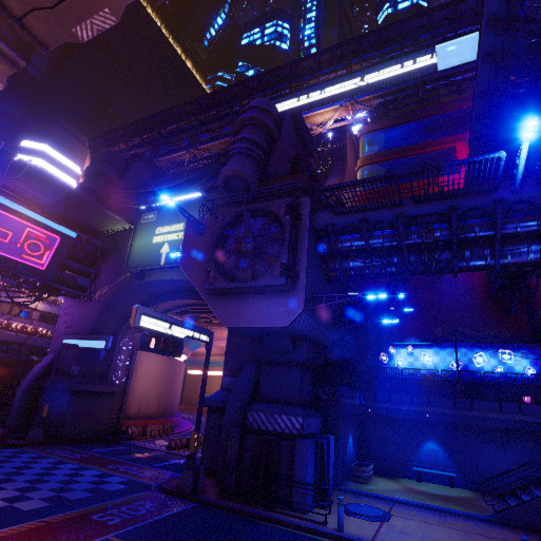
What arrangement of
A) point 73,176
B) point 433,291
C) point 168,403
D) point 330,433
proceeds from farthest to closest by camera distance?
point 73,176 > point 168,403 > point 433,291 > point 330,433

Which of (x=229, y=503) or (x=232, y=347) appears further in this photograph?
(x=232, y=347)

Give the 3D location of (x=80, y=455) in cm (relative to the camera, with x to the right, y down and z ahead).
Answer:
(-1192, 1158, 2060)

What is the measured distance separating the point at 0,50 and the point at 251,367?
16.7 metres

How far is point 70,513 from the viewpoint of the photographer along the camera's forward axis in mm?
11514

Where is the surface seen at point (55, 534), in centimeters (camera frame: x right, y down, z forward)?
(-651, 797, 984)

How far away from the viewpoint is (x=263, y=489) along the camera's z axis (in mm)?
14114

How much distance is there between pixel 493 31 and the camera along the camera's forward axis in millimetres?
13584

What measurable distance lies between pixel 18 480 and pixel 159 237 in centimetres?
1691

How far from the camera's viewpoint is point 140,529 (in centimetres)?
1074

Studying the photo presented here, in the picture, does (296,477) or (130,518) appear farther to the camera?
(296,477)

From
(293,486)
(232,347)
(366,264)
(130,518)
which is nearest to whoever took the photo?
(130,518)

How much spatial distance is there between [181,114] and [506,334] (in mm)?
53445

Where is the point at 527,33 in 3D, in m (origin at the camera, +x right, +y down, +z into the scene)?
(9.38, -8.65, 12.77)

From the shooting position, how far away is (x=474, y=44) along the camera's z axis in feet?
123

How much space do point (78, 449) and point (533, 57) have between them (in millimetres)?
31890

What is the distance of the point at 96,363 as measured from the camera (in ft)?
89.2

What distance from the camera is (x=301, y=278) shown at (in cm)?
1469

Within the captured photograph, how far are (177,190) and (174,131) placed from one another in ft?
103

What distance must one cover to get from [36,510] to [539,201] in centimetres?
2148

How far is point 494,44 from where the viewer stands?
46.3 ft

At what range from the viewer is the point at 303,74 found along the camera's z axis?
4639cm

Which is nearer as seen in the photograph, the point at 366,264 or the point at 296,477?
the point at 296,477
